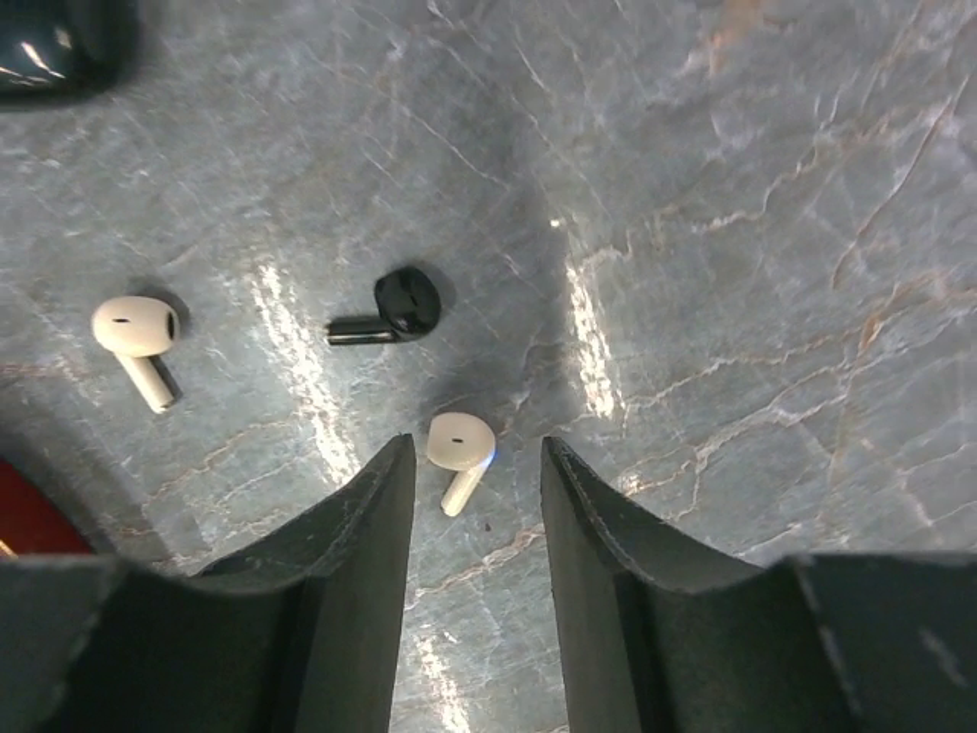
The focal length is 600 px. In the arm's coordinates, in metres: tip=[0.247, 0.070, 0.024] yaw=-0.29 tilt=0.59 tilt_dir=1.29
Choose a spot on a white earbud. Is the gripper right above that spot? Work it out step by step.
White earbud: at (463, 442)
Where the gripper would land: (478, 437)
Error right in the picture ≈ -0.004 m
Error up in the picture ≈ -0.001 m
Picture right, in the arm's axes = (cos(yaw), sin(yaw)) = (cos(-0.29), sin(-0.29)) = (0.958, -0.286)
Picture up, in the arm's axes = (-sin(yaw), cos(yaw)) = (0.286, 0.958)
Move = error right × picture right + error up × picture up = -0.004 × (0.958, -0.286) + (-0.001) × (0.286, 0.958) = (-0.004, 0.000) m
New position = tip + move = (0.247, 0.070) + (-0.004, 0.000) = (0.243, 0.070) m
Length of the move = √((-0.004)² + 0.000²) = 0.004 m
Lined up (within 0.02 m)? 0.004 < 0.02, so yes
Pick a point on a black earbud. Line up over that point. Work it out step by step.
Black earbud: at (408, 301)
Where the gripper would land: (478, 437)
Error right in the picture ≈ -0.016 m
Error up in the picture ≈ 0.037 m
Picture right, in the arm's axes = (cos(yaw), sin(yaw)) = (cos(-0.29), sin(-0.29)) = (0.958, -0.286)
Picture up, in the arm's axes = (-sin(yaw), cos(yaw)) = (0.286, 0.958)
Move = error right × picture right + error up × picture up = -0.016 × (0.958, -0.286) + 0.037 × (0.286, 0.958) = (-0.005, 0.040) m
New position = tip + move = (0.247, 0.070) + (-0.005, 0.040) = (0.242, 0.110) m
Length of the move = √((-0.005)² + 0.040²) = 0.040 m
Lined up before moving (within 0.02 m)? 0.040 ≥ 0.02, so no
